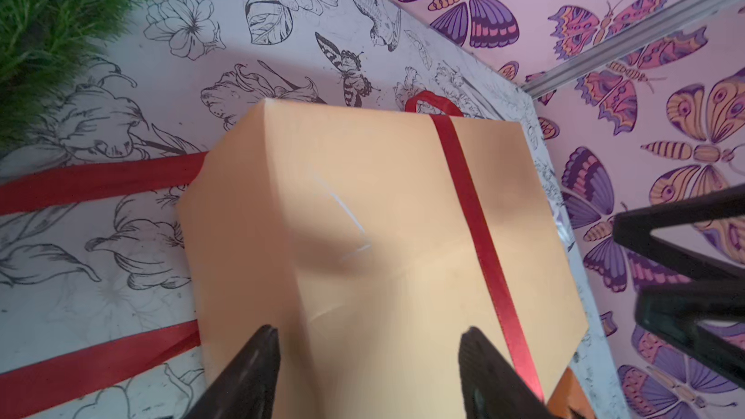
In which lateral direction, left or right, does the orange box at x=569, y=394 sit relative to the gripper?
A) left B) right
=> B)
Determine the left-right offset of the red ribbon at x=66, y=185 from the fingertips.
A) 166 millimetres to the right B) 166 millimetres to the left
=> B)
In the robot's wrist image, does the tool tip move up or down to aim at the orange box at x=569, y=394?
A) up B) down
=> B)
Report the red ribbon at x=66, y=185's offset above or below the gripper's aim line in the gripper's own frame. [mm] No need to be exact.
=> 5 millimetres up
If the hand keeps moving straight where it points, how far until the fingertips are level with the orange box at x=569, y=394?
A) 104 millimetres B) 212 millimetres
=> A)
